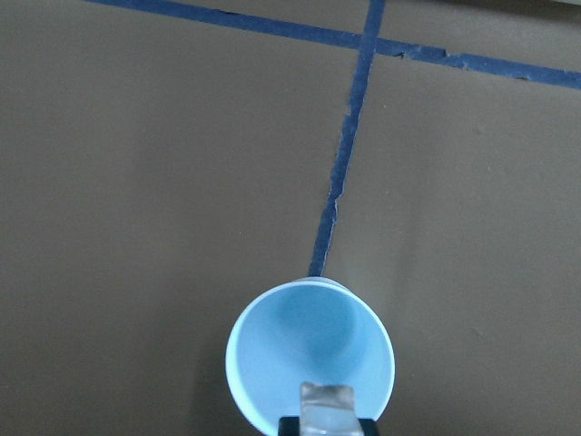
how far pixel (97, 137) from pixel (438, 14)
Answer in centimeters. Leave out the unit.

23.7

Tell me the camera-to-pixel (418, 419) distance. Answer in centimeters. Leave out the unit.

26.4

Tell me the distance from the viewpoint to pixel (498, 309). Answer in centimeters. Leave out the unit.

25.8

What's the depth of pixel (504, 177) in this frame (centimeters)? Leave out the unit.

25.8

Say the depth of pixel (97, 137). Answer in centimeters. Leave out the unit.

28.6

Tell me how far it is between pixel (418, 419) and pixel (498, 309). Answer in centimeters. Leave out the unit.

8.5

